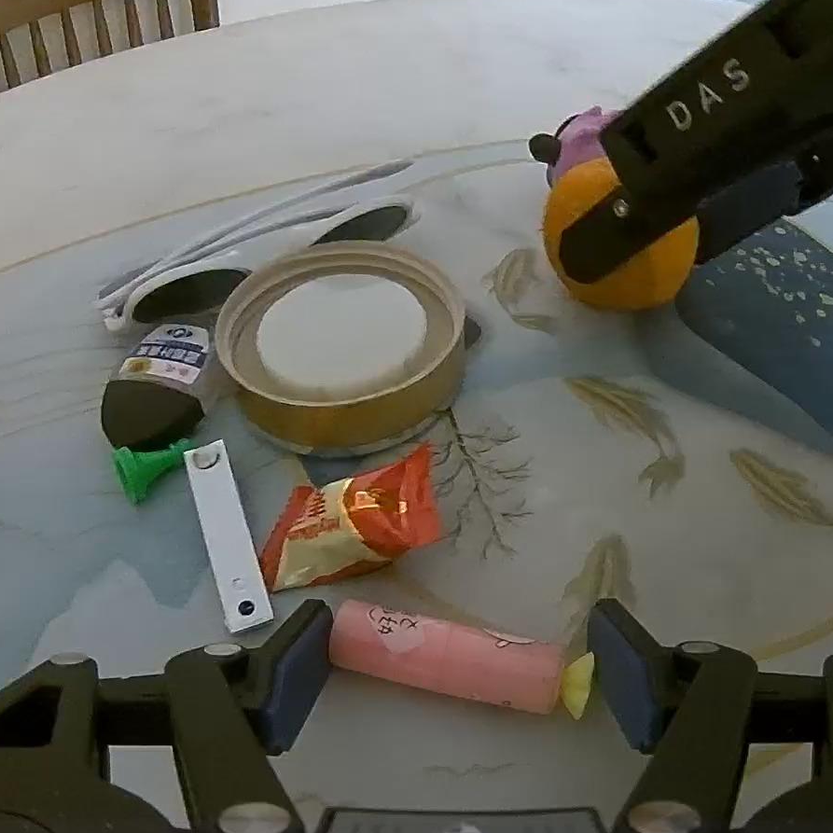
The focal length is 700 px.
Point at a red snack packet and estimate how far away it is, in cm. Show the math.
Location: (351, 527)
Endpoints: (335, 481), (367, 572)
Span in the image = √((367 − 335)² + (572 − 481)²) = 96 px
Real span ≈ 2.4 cm
Distance from the camera = focal length × real span ÷ span in the image = 700 × 2.4 ÷ 96 = 17.5 cm
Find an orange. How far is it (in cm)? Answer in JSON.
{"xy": [651, 279], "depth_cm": 21.4}
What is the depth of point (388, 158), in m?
0.31
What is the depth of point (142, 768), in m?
0.14
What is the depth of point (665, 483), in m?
0.20
